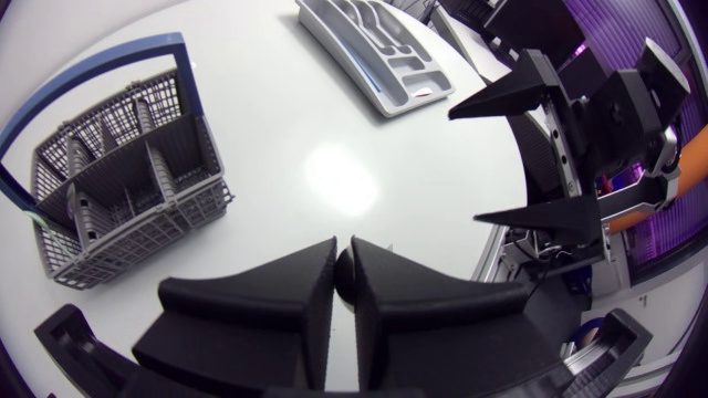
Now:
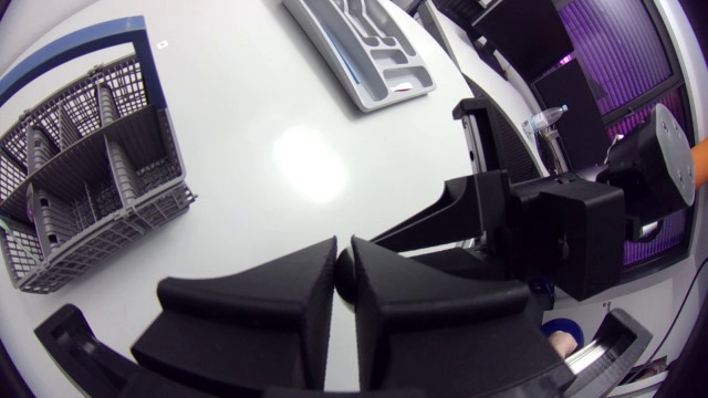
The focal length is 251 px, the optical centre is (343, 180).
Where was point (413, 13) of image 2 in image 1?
[426, 22]
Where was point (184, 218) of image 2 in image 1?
[221, 221]
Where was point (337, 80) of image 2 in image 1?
[359, 89]
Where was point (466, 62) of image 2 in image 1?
[482, 64]
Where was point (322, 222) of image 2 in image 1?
[354, 225]
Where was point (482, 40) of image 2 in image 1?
[497, 41]
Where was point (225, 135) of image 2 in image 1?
[257, 145]
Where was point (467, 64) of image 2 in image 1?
[484, 66]
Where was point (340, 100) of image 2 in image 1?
[363, 108]
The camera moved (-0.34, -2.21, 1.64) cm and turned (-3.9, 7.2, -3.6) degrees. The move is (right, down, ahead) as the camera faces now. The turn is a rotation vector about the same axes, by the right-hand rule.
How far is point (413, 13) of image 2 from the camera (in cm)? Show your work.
In image 1: (426, 22)
Lens distortion: too large to triangulate
Estimated depth ~ 115.6 cm
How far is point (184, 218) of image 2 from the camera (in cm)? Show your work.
In image 1: (221, 221)
Lens distortion: too large to triangulate
Estimated depth ~ 24.6 cm
